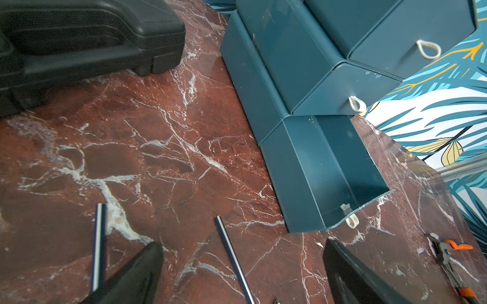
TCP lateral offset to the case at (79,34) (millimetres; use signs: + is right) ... -168
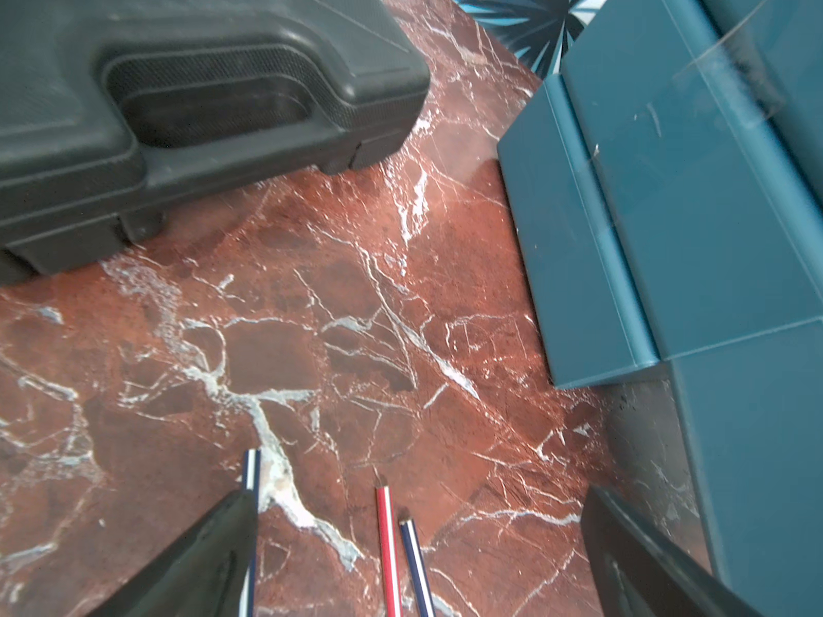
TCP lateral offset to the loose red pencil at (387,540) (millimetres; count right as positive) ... -15
